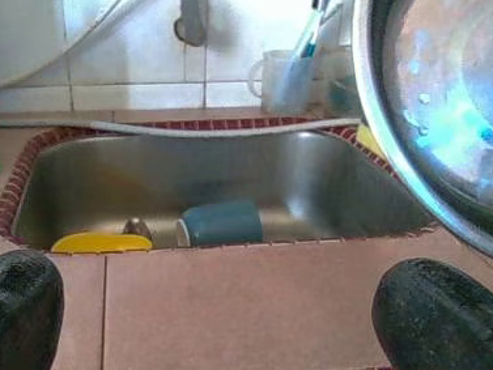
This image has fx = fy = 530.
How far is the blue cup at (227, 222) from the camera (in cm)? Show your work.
Real size ≈ 9.5 cm
Endpoints: (182, 227), (259, 220)
Size in the image = √((259 - 182)² + (227 - 220)²) = 77 px
Distance from the camera = focal length · real size / size in the image = 530 · 9.5 / 77 = 65.4 cm
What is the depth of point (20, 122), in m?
0.667
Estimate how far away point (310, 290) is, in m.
0.359
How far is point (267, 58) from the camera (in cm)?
70.7
